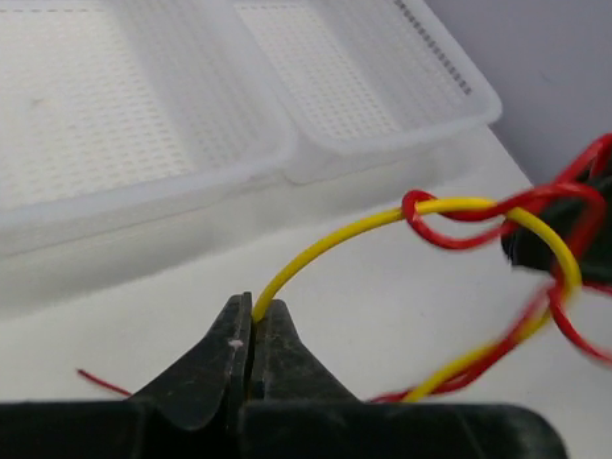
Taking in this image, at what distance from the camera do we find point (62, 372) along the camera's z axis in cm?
34.3

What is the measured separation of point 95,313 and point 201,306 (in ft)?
0.267

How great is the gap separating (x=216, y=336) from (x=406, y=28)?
0.593m

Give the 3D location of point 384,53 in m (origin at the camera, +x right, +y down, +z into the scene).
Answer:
(0.096, -0.217, 0.651)

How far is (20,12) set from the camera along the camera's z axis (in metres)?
0.495

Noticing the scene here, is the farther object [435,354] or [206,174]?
[435,354]

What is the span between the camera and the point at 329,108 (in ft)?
1.995

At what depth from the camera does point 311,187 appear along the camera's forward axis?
534 millimetres

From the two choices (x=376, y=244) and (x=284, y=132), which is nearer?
(x=284, y=132)

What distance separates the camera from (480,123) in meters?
0.536

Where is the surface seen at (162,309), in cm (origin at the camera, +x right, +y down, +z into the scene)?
(-11.2, 6.3, 39.8)

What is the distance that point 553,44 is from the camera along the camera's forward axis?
0.696 m

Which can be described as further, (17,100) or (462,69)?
(462,69)

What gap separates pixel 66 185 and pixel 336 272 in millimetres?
249

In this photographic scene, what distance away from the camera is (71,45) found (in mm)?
500

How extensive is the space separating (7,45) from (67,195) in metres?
0.175

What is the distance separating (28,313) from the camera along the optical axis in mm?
354

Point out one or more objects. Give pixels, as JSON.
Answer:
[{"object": "red cable", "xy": [571, 190]}, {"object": "yellow cable", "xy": [462, 206]}]
